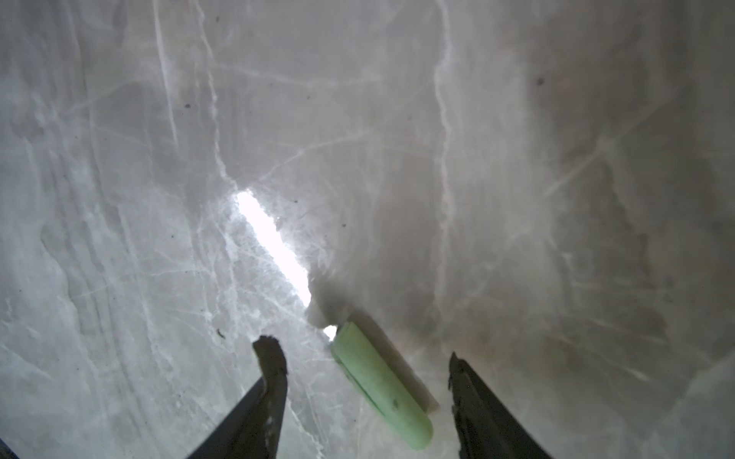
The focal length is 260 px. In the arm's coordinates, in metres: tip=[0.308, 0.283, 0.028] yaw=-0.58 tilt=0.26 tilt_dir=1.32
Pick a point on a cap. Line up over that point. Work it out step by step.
Cap: pixel (381, 391)
Spot straight below the gripper: (366, 357)
Gap right in the image ≈ 0.007 m
Gap up in the image ≈ -0.012 m
Image right, in the arm's axes = (cos(yaw), sin(yaw)) = (cos(-0.58), sin(-0.58)) = (0.836, -0.548)
Image up, in the arm's axes = (-sin(yaw), cos(yaw)) = (0.548, 0.836)
Move = gap right × image right + gap up × image up = 0.007 × (0.836, -0.548) + (-0.012) × (0.548, 0.836) = (-0.001, -0.014) m
Target = tip + move = (0.308, 0.283) + (-0.001, -0.014) = (0.307, 0.269) m
Distance to move = √((-0.001)² + (-0.014)²) = 0.014 m
Already lined up (within 0.02 m)? 0.014 < 0.02, so yes
